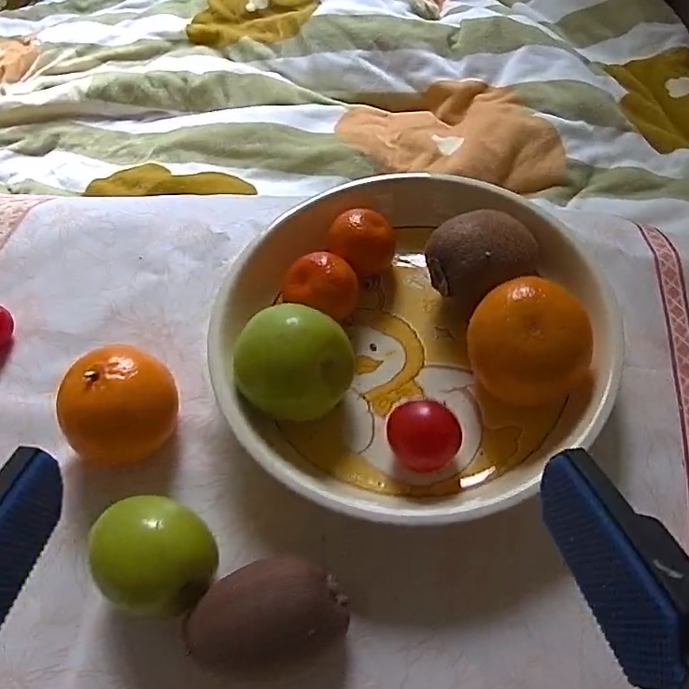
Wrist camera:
[request] Report the depth value at the small red tomato seen at (423, 431). Give it in cm.
[reply] 22.9
[request] Out of the kiwi seen at (277, 609) and the orange seen at (117, 398), which is closer in?
[reply] kiwi
[request] Distance from the orange seen at (117, 398) to the kiwi seen at (277, 609) (cm)?
[reply] 11.6
[request] What gripper opening do I need for the small red tomato seen at (423, 431) (cm)?
[reply] 2.9
